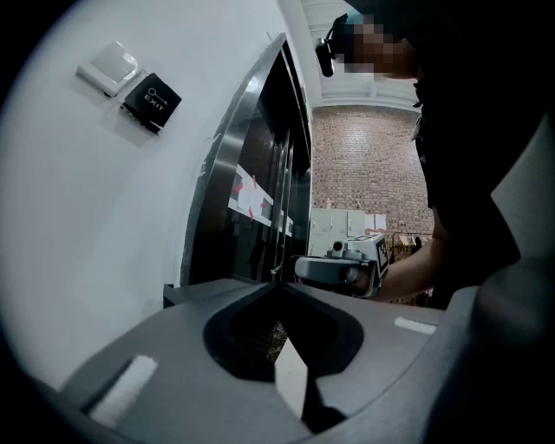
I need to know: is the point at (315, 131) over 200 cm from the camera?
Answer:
yes
